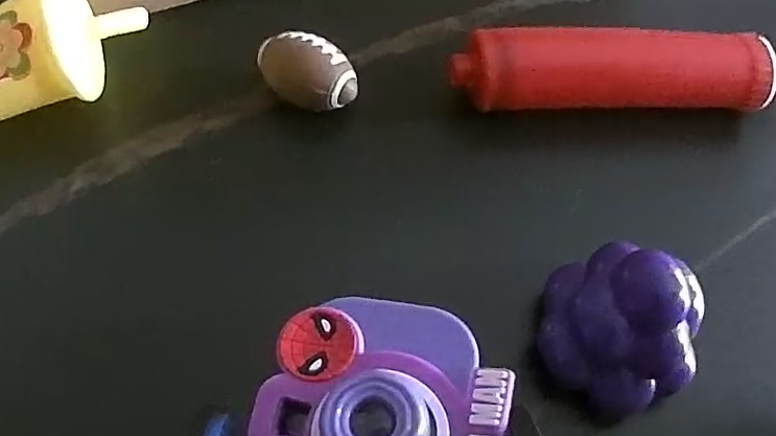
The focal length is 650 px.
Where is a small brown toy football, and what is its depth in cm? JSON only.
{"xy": [307, 68], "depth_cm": 16.7}
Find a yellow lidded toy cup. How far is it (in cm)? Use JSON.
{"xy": [2, 65], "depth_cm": 15.6}
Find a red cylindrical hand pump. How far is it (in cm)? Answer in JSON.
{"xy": [616, 68], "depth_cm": 16.7}
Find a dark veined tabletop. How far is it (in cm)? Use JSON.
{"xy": [43, 314], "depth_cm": 15.0}
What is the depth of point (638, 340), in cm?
12.3
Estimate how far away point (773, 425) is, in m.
0.134
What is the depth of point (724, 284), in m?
0.154
